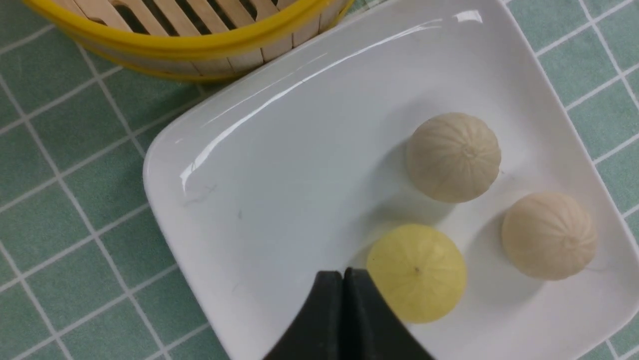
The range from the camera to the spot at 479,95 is 29.7 centimetres.
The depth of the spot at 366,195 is 27.7 centimetres.
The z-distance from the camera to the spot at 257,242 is 27.0 centimetres.
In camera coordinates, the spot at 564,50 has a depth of 30.6 centimetres.
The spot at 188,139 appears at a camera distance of 25.4 centimetres.
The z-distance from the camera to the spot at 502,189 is 28.5 centimetres.
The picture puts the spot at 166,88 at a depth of 27.5 centimetres.
